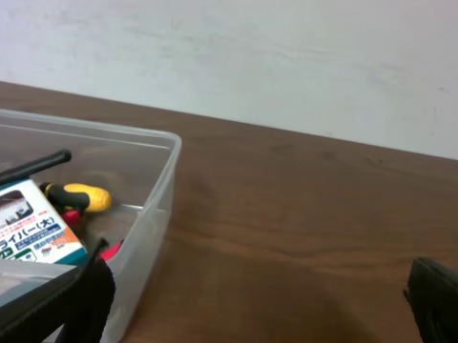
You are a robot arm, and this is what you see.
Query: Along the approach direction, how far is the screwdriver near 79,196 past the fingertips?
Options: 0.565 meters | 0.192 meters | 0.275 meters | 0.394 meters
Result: 0.192 meters
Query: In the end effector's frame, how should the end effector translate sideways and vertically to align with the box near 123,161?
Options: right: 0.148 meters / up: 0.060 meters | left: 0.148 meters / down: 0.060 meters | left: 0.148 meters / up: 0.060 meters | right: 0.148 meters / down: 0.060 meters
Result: left: 0.148 meters / down: 0.060 meters
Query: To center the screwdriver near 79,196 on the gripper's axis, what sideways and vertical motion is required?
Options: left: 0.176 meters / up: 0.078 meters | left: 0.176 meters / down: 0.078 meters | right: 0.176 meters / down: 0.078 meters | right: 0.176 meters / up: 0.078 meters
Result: left: 0.176 meters / down: 0.078 meters
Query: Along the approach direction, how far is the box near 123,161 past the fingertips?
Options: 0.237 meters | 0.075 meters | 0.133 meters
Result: 0.237 meters
